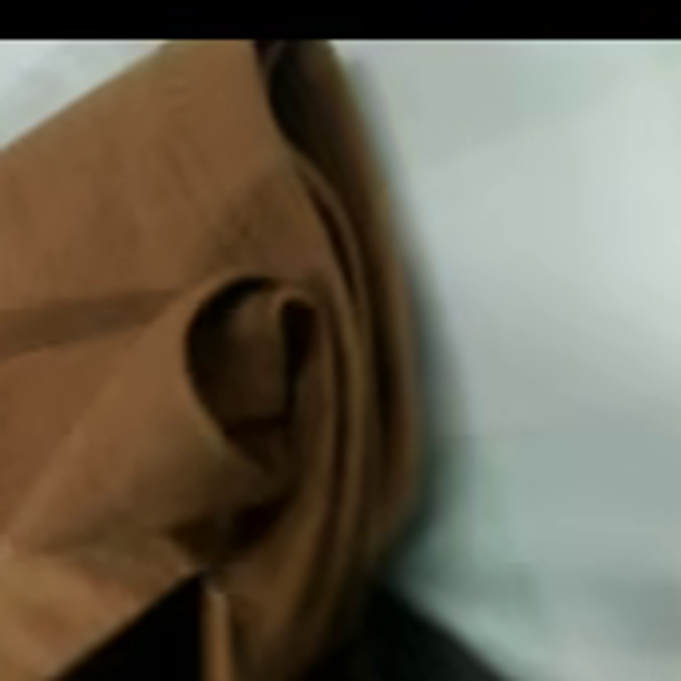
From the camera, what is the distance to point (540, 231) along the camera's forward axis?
138 mm

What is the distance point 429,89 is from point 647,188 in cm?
3.4

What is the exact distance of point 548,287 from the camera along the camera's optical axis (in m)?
0.141

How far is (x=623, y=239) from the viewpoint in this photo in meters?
0.132

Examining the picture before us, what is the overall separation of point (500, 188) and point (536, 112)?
12 millimetres

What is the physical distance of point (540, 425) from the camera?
5.86 inches

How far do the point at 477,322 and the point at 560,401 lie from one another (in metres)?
0.018

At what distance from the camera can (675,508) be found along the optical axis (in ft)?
0.464

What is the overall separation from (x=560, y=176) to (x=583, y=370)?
0.030 m

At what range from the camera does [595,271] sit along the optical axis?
136mm

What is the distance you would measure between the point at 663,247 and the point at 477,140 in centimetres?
3.0

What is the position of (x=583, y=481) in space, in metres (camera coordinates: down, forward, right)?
(0.023, 0.148, 0.039)

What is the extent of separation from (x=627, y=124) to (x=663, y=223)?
0.046ft

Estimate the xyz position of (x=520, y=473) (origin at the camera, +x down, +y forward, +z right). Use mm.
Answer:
(22, 153, 30)

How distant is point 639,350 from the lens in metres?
0.137

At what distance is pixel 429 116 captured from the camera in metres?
0.140

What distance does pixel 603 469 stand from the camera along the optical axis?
0.145 metres

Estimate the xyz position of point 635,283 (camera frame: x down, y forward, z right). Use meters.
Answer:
(-0.008, 0.134, 0.042)
